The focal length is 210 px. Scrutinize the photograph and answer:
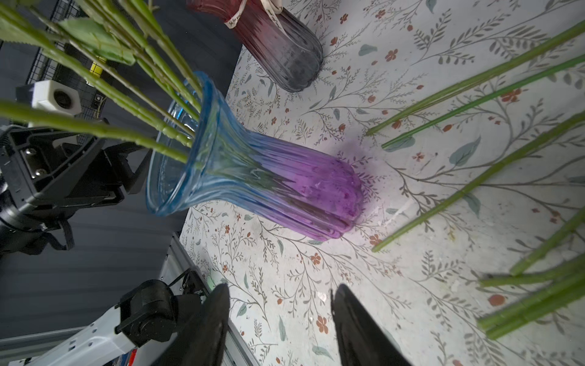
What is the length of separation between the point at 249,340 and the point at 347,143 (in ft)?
1.11

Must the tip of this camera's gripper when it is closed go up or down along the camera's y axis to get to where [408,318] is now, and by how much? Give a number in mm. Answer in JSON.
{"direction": "down", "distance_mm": 80}

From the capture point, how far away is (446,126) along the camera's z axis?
220 mm

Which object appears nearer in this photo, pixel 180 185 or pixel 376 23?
pixel 180 185

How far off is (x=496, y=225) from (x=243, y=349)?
1.247 feet

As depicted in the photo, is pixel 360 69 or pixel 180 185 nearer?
pixel 180 185

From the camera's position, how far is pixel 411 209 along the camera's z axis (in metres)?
0.22

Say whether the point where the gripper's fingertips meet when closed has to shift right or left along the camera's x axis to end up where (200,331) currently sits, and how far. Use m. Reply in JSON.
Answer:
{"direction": "left", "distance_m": 0.025}

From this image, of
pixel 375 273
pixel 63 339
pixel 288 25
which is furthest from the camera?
pixel 63 339

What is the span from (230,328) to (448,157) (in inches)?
16.67

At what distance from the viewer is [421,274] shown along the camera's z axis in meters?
0.20

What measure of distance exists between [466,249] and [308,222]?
144 mm

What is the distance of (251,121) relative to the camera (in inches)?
20.14

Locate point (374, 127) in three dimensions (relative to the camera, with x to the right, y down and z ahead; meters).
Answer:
(0.126, -0.065, 0.278)

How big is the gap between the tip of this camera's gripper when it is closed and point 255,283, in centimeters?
30.0

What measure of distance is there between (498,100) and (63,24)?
14.11 inches

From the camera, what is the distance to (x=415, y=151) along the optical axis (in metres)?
0.23

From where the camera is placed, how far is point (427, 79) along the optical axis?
24.5 centimetres

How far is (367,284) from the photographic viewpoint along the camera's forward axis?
0.24 m

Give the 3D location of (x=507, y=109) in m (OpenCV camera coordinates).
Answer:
(0.209, -0.059, 0.190)

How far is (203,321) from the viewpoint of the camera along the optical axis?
0.07 meters

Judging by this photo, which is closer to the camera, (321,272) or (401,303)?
(401,303)

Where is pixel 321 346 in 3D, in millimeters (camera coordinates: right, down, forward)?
(50, 197, 256)

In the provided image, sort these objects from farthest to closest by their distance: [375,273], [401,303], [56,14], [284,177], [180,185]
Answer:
1. [56,14]
2. [375,273]
3. [401,303]
4. [284,177]
5. [180,185]

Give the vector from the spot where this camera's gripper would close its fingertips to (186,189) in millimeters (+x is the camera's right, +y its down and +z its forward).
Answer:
(-53, -45, 23)

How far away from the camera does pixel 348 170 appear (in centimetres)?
25.4

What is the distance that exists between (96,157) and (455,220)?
0.41 m
